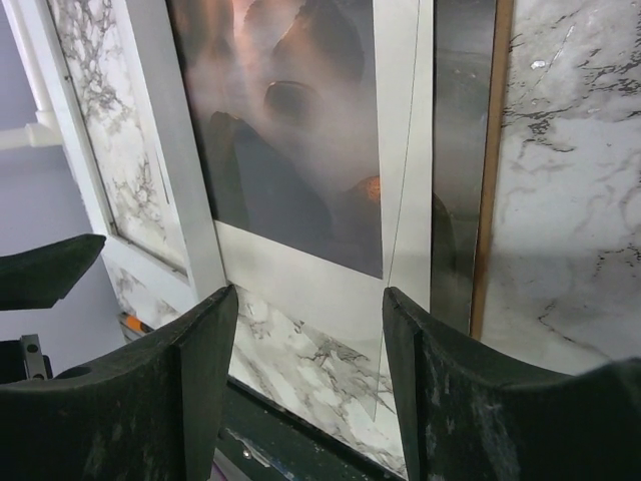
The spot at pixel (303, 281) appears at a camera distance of 0.239 m.
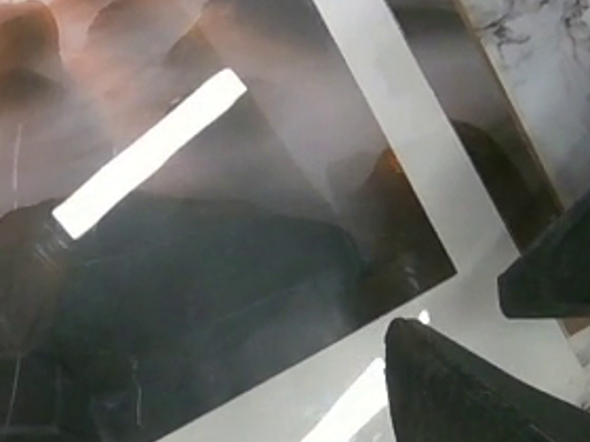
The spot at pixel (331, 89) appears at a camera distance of 0.288 m.
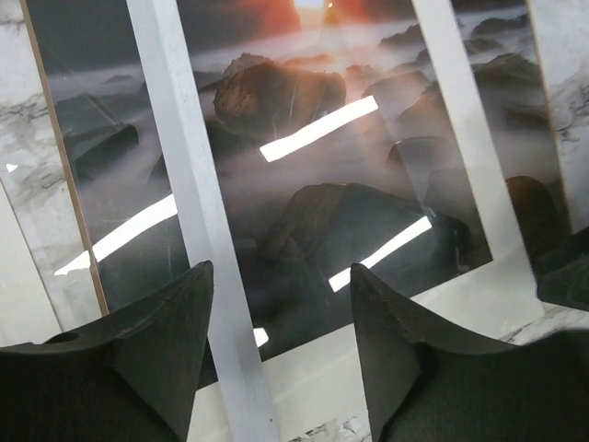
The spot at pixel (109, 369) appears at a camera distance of 0.065 m.
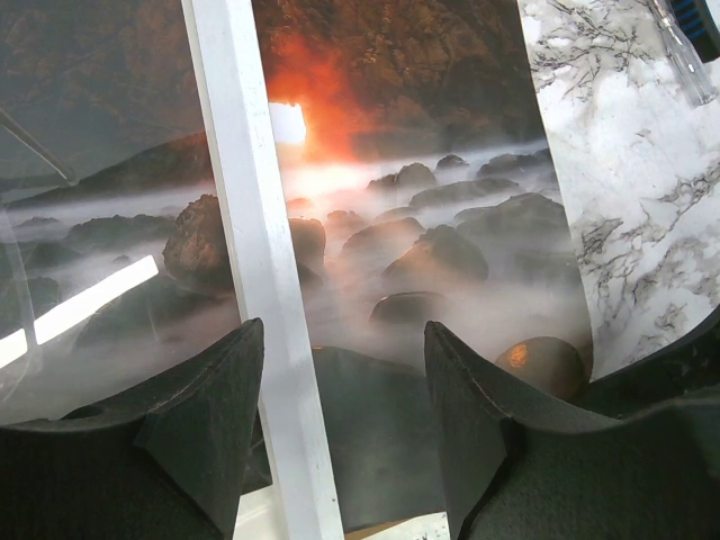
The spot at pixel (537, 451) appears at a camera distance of 0.054 m.
